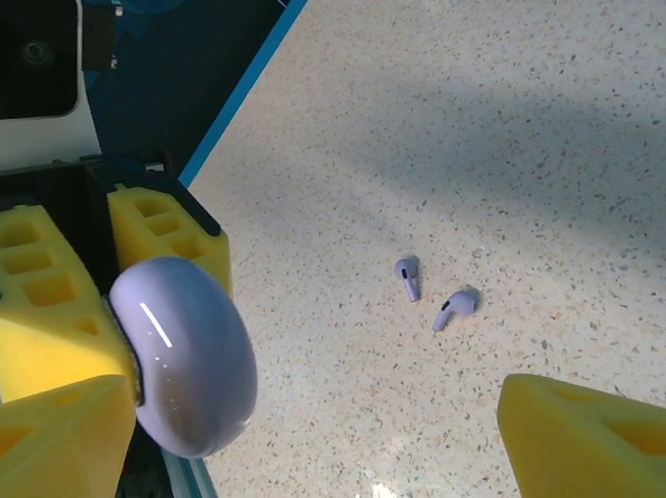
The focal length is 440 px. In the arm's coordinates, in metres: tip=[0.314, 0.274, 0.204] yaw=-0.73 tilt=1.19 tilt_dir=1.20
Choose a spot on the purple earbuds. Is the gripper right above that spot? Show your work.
Purple earbuds: at (408, 277)
Going straight down, the gripper lands at: (572, 468)
Error right in the image: about -0.066 m
Error up in the image: about 0.125 m
Image right, in the arm's axes = (cos(yaw), sin(yaw)) = (cos(-0.73), sin(-0.73)) = (0.745, -0.667)
Image up, in the arm's axes = (-sin(yaw), cos(yaw)) = (0.667, 0.745)
Move = error right * image right + error up * image up = -0.066 * (0.745, -0.667) + 0.125 * (0.667, 0.745) = (0.034, 0.137) m
New position = tip + move = (0.314, 0.274) + (0.034, 0.137) = (0.348, 0.411) m
Distance to move = sqrt(0.034^2 + 0.137^2) = 0.141 m
Lined up (within 0.02 m)? 0.141 >= 0.02, so no
